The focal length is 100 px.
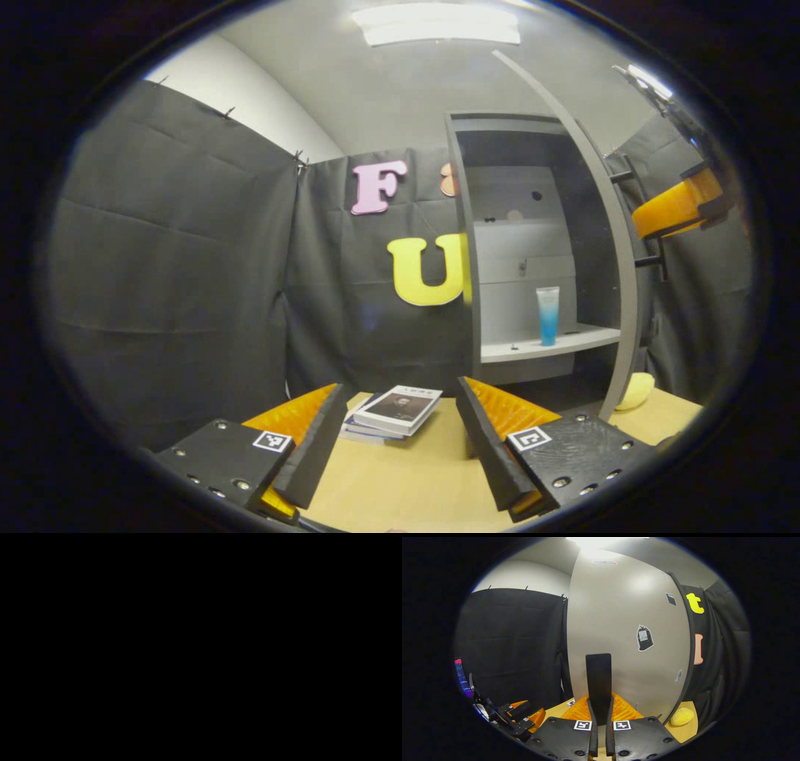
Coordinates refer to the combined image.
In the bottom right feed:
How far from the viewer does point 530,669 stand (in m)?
0.939

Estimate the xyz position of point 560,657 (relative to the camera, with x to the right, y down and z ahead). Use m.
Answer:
(-0.470, 0.073, 1.073)

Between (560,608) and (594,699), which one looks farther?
(560,608)

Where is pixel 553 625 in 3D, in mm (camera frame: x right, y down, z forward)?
(-615, -374, 1138)

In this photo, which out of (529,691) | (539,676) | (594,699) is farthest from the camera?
(539,676)

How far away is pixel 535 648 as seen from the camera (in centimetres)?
107.1

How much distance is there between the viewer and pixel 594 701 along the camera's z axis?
10.7 centimetres

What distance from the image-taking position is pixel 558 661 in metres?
1.072

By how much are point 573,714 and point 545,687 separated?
4.073 ft

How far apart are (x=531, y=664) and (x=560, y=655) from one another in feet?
1.348

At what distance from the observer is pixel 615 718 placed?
0.232ft

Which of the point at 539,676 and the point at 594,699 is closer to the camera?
the point at 594,699

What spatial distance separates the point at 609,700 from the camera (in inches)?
4.31

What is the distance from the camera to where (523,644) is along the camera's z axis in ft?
3.056

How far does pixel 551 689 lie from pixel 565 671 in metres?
0.379

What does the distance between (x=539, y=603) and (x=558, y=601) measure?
11.16 inches

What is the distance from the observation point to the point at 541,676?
1.037 metres
